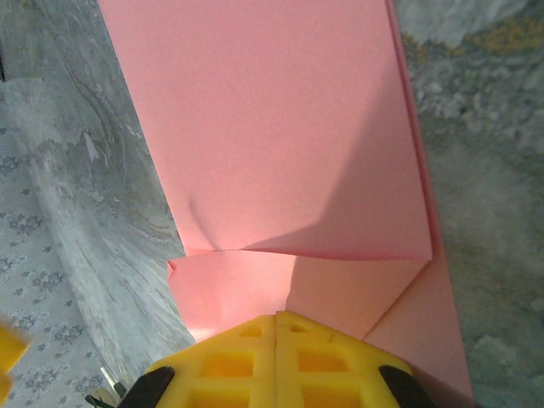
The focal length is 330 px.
<question>what is distance of pixel x=232, y=366 to the camera
In centimetres, please.</question>
<answer>7.2 centimeters</answer>
<question>what is distance of pixel x=512, y=194 to the camera
In centimetres, please.</question>
<answer>4.3 centimeters</answer>
<question>what is distance of pixel x=87, y=106 to the camera
In centimetres, please.</question>
<answer>17.6 centimeters</answer>
<question>what is distance of pixel x=409, y=359 to the camera
In centimetres, please.</question>
<answer>6.4 centimeters</answer>
<question>what is distance of pixel x=116, y=257 to the camera
In centimetres, please.</question>
<answer>23.9 centimeters</answer>
<question>what is distance of pixel x=250, y=135 to the camera
In centimetres, please.</question>
<answer>8.0 centimeters</answer>
<question>How far does pixel x=45, y=169 sit from pixel x=250, y=135 in centimetres?</question>
<answer>41.2 centimeters</answer>
<question>Can you tell if pixel x=45, y=169 is more than 17 centimeters away from the camera? (yes/no)</question>
<answer>yes</answer>
